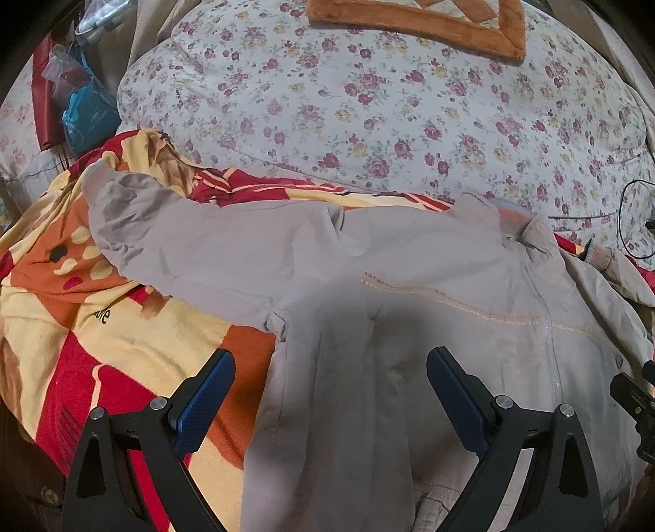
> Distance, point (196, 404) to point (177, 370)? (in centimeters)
Around 9.6 cm, point to point.
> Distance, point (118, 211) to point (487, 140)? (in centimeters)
Around 49.5 cm, point to point.
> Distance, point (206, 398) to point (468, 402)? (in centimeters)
Around 9.4 cm, point to point.
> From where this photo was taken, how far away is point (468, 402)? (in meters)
The depth is 0.070 m.
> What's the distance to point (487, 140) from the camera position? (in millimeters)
About 298 mm.
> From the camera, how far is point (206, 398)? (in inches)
It's about 3.1 in away.
